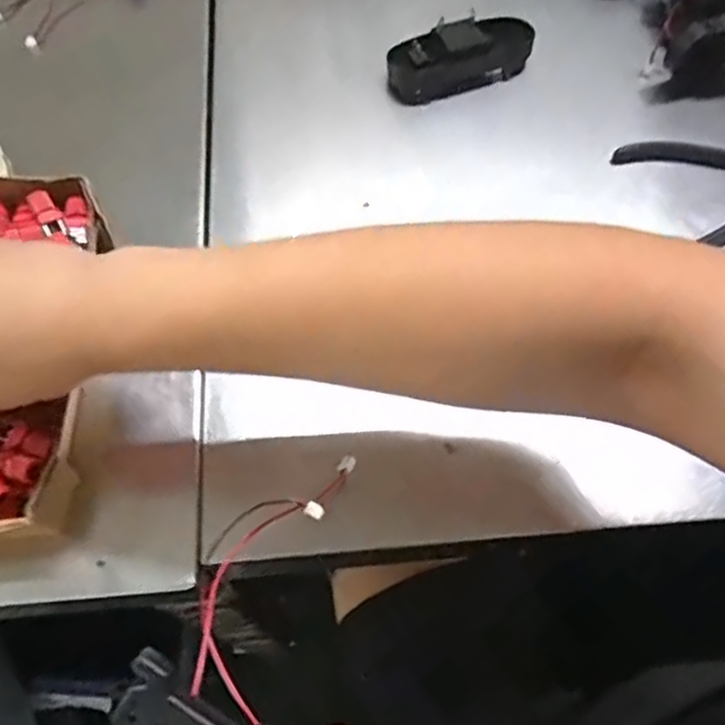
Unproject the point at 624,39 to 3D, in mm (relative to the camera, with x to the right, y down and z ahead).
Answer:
(218, -269, 579)

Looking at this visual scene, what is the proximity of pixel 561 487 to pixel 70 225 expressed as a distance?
0.358 meters

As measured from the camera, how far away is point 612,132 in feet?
1.856

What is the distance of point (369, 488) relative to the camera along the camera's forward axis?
0.496m

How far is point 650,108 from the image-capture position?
55.9cm

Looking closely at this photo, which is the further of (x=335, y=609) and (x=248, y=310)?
(x=335, y=609)

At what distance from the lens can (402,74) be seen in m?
0.533

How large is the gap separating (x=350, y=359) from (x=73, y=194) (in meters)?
0.252

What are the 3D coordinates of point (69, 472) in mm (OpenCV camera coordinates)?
(-166, 62, 392)

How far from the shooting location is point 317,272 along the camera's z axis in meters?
0.302

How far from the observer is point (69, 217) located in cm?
44.5

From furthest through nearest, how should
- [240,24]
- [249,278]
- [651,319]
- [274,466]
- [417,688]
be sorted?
[240,24]
[274,466]
[417,688]
[249,278]
[651,319]

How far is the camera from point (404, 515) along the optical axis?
0.489 metres

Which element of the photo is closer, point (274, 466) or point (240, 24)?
point (274, 466)

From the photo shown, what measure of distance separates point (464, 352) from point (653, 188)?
12.43 inches

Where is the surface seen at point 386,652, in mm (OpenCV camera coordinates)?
(17, 196, 471)

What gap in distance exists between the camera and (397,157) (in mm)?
562

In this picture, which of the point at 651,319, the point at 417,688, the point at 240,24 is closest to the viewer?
the point at 651,319

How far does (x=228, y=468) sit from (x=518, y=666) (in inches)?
9.33

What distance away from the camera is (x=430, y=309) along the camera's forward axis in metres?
0.298

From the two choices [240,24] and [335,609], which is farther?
[240,24]

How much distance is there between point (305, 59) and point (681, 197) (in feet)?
1.013

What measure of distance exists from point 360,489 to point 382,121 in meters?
0.290
